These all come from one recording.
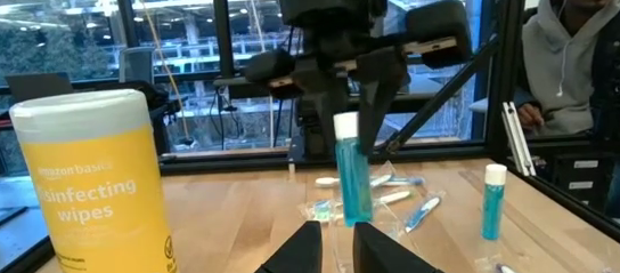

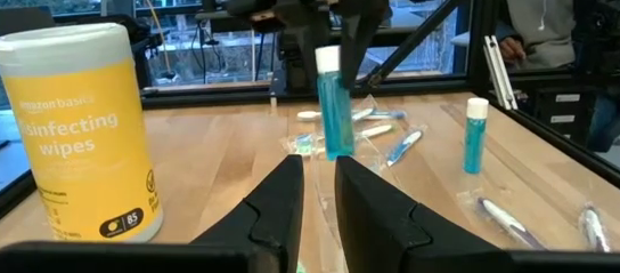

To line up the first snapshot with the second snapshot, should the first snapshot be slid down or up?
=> up
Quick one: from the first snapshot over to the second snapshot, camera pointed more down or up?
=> down
